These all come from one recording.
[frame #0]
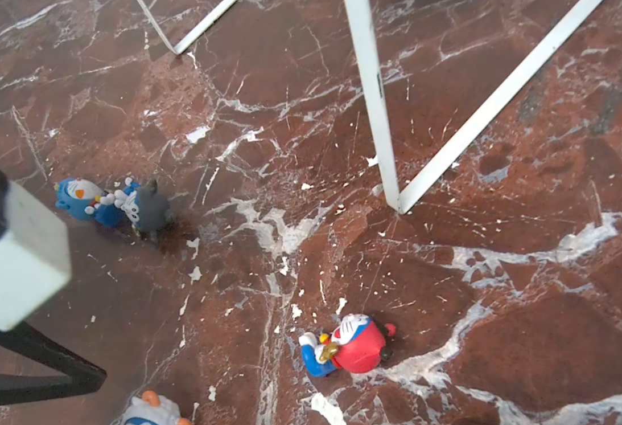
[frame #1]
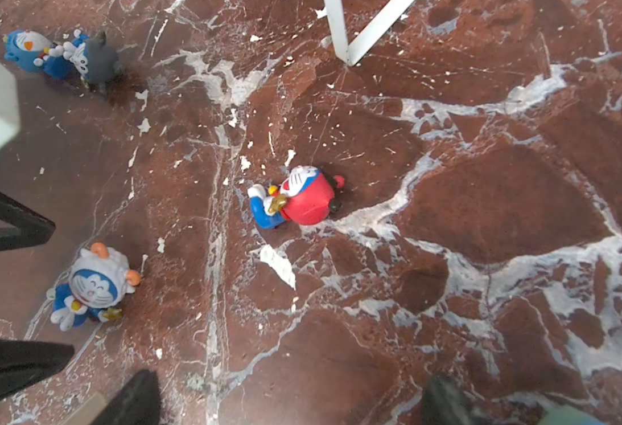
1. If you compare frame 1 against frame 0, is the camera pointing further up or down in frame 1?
Down.
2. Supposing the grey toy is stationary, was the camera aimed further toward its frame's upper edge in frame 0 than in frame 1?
Yes.
